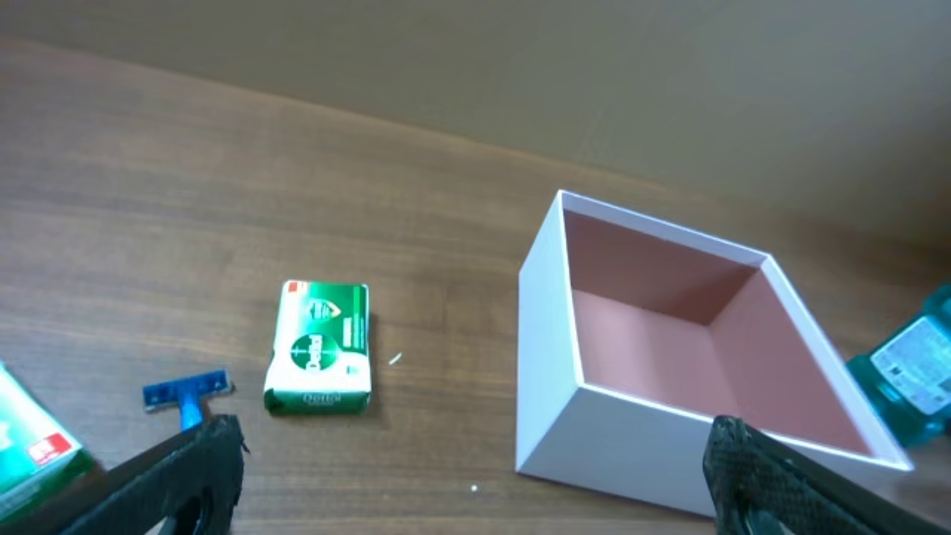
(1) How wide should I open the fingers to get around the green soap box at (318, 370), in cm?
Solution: Looks like 5.3cm.
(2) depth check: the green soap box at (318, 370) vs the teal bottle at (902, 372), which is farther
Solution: The teal bottle is farther.
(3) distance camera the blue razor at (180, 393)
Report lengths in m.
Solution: I'd say 0.255m.
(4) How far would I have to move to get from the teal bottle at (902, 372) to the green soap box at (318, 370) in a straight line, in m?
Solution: The distance is about 0.462m.
